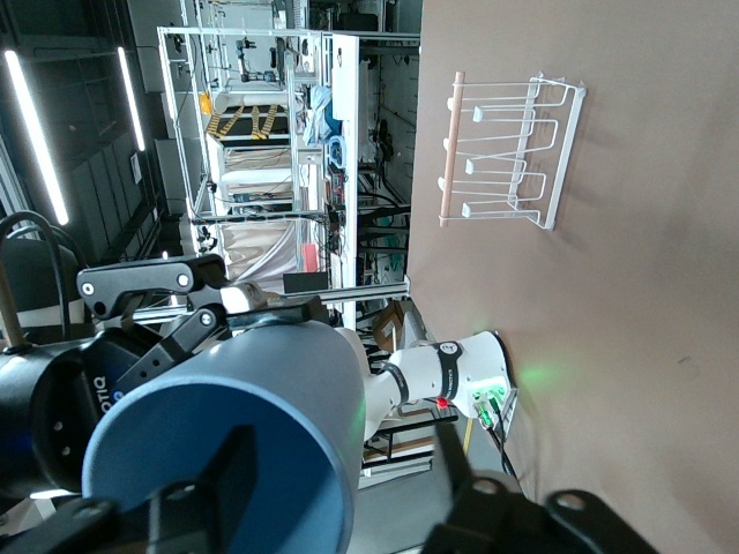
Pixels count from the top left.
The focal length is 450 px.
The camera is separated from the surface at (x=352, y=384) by 7.1 in.
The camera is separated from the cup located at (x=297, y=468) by 7.4 in.
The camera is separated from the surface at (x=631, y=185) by 23.0 in.
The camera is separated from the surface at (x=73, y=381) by 9.8 in.
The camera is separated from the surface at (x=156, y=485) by 6.5 in.
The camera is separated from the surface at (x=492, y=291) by 38.8 in.
